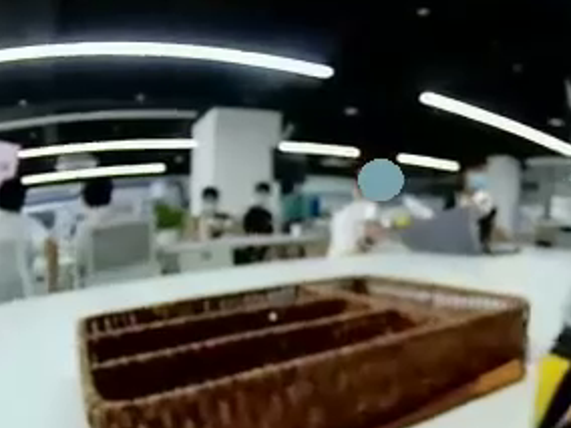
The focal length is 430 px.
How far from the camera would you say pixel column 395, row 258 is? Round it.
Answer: Close to 4 ft.
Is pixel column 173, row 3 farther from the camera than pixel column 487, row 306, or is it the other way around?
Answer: Pixel column 173, row 3.
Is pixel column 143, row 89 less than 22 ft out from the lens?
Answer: yes
